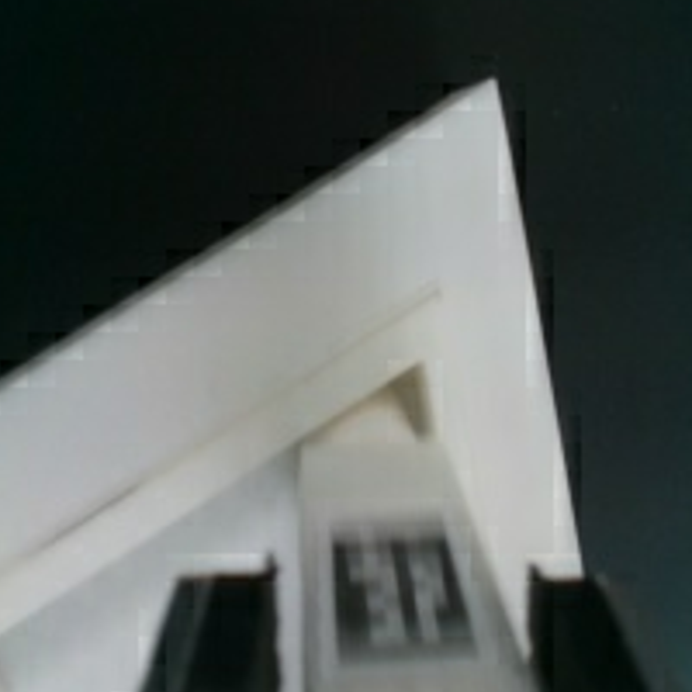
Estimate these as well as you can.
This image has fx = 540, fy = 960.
<question>Guess how far the spot at (108, 67) is from the lens. Give it in cm. Answer in a sentence.</question>
<answer>Seen from the camera, the spot at (108, 67) lies at a depth of 13.6 cm.</answer>
<question>what is distance of the spot at (81, 610) to the camera
Give it in cm. Answer in a sentence.</question>
<answer>Judging by eye, the spot at (81, 610) is 14.9 cm from the camera.</answer>
<question>At what distance from the camera does the spot at (662, 589) appear in cm? Answer in a sentence.</question>
<answer>The depth of the spot at (662, 589) is 16.5 cm.</answer>
<question>Would the spot at (596, 524) be farther from the viewpoint than the spot at (153, 306)?</question>
<answer>Yep</answer>
<question>Please report the distance between the lens and the spot at (150, 503). Give it in cm. Answer in a sentence.</question>
<answer>The spot at (150, 503) appears at a camera distance of 12.2 cm.</answer>
<question>How far does the spot at (503, 472) lie from the point of view of this shot in cm? Answer in a sentence.</question>
<answer>Measured from the camera, the spot at (503, 472) is 12.6 cm away.</answer>
<question>What's the length of the vector from the spot at (153, 306) to the spot at (150, 503) in cm? Answer in a sentence.</question>
<answer>The Euclidean distance from the spot at (153, 306) to the spot at (150, 503) measures 2.5 cm.</answer>
<question>How much is the distance from the spot at (81, 610) to the spot at (503, 472) in cm? Answer in a sentence.</question>
<answer>Measured point to point, the spot at (81, 610) and the spot at (503, 472) are 11.2 cm apart.</answer>
